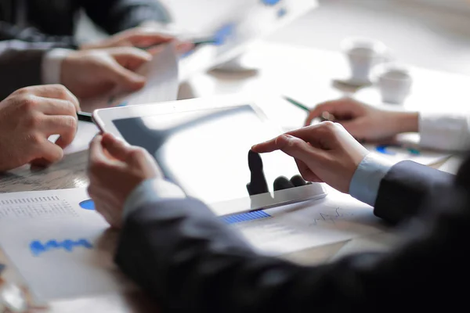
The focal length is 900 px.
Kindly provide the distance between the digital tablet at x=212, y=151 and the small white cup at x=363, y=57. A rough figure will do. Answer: Approximately 0.5 metres.
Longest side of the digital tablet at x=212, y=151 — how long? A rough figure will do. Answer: Approximately 0.3 metres.
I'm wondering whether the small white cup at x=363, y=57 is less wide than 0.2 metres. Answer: yes
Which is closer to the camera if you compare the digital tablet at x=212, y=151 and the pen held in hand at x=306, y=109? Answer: The digital tablet is nearer.
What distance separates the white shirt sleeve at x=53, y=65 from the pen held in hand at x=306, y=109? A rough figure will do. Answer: roughly 0.4 metres
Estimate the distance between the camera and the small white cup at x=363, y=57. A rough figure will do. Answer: About 1.5 metres.
